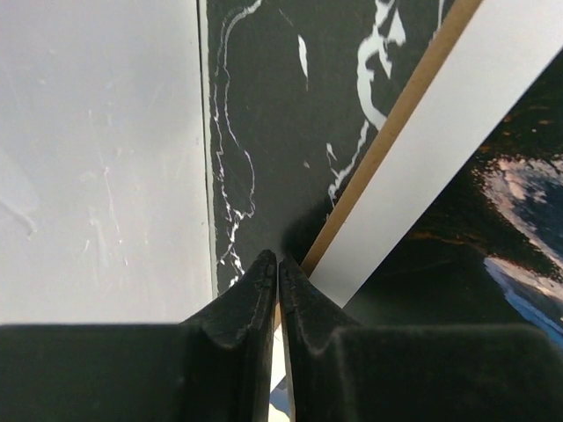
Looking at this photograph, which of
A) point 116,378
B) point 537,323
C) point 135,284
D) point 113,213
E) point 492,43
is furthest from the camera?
point 135,284

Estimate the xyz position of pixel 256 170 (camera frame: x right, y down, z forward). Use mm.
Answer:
(-9, -14, 137)

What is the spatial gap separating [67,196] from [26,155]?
2.6 centimetres

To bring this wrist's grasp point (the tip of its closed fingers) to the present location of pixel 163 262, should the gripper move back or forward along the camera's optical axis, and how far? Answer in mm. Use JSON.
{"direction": "forward", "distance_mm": 86}

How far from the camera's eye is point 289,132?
120 mm

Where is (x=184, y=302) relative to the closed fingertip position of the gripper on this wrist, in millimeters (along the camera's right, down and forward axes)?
(-68, 47, 122)

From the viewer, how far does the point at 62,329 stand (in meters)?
0.033

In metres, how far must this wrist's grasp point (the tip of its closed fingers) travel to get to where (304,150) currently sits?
0.049

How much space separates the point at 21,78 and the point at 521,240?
161mm

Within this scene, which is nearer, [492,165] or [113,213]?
[492,165]

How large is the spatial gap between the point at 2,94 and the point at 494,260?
0.160 metres

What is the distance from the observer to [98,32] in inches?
5.73

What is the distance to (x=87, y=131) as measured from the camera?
15.9cm

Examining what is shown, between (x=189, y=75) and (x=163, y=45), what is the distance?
0.023 meters

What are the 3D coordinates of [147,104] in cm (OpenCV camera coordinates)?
(-6.3, -5.1, 18.0)

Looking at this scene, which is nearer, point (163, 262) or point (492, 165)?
point (492, 165)

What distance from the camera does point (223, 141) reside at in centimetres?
14.0

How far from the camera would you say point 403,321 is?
0.126 meters

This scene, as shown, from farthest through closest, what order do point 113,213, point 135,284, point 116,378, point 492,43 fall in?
point 135,284 > point 113,213 > point 492,43 > point 116,378

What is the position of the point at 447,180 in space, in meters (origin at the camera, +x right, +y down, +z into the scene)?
(0.040, -0.007, 0.090)

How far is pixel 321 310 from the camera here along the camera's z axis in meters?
0.088

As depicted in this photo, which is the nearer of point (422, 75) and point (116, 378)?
point (116, 378)

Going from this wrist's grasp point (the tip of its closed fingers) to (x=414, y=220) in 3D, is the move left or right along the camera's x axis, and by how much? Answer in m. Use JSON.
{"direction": "right", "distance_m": 0.038}

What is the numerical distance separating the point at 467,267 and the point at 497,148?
0.117 ft

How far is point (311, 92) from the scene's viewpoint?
0.109 metres

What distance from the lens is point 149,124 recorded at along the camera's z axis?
0.611 ft

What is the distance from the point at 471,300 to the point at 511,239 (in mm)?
24
